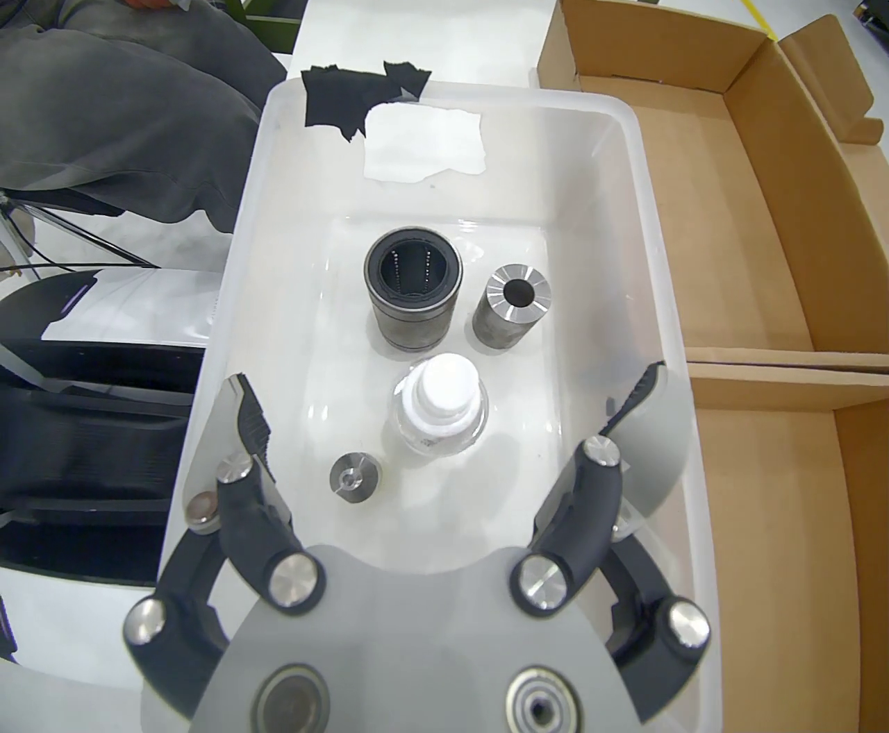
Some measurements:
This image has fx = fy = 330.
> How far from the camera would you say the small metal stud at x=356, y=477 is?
about 160 millimeters
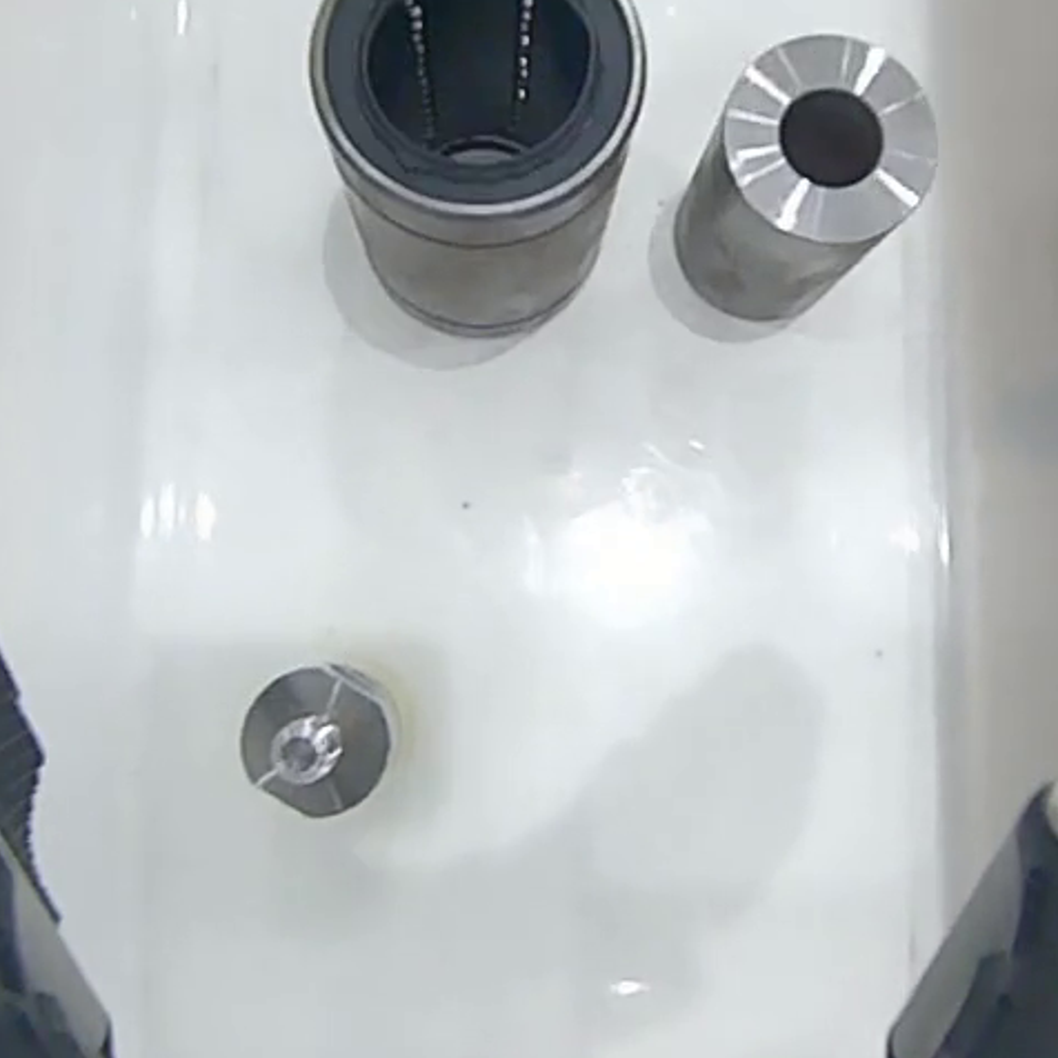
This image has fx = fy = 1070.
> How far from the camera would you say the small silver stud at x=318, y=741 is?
about 167 millimeters
